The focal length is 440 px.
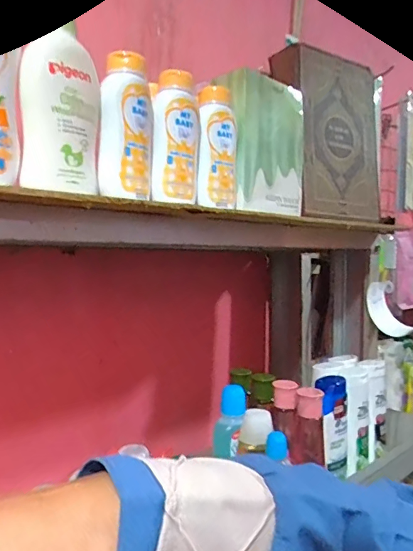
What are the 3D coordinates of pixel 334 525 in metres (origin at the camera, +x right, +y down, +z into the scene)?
(0.062, 0.120, 0.212)

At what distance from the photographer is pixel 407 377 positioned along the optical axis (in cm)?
102.1

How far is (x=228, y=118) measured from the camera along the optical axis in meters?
0.437

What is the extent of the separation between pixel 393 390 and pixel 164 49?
855mm

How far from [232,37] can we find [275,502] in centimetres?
73.5

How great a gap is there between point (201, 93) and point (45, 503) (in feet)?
1.277

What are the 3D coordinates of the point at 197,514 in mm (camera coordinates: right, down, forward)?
(-4, 101, 187)

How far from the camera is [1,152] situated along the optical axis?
305 millimetres

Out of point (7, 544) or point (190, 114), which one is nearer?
point (7, 544)

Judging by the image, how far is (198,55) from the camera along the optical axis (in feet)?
2.317

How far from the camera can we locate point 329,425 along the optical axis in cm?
53.3

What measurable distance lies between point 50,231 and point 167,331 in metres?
0.350

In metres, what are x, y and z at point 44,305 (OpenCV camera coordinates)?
(-0.193, 0.036, 0.527)

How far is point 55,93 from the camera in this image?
0.322 m

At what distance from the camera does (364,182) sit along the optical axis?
60.6 centimetres

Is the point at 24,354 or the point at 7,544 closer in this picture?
the point at 7,544

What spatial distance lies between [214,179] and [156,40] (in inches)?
14.23

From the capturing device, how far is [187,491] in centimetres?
19.0

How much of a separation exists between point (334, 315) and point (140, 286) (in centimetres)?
37.9

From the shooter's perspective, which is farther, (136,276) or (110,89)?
(136,276)

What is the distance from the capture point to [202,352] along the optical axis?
0.731 metres

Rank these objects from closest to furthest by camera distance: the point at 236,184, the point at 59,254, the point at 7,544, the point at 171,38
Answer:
the point at 7,544, the point at 236,184, the point at 59,254, the point at 171,38

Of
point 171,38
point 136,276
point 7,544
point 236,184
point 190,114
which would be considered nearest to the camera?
point 7,544
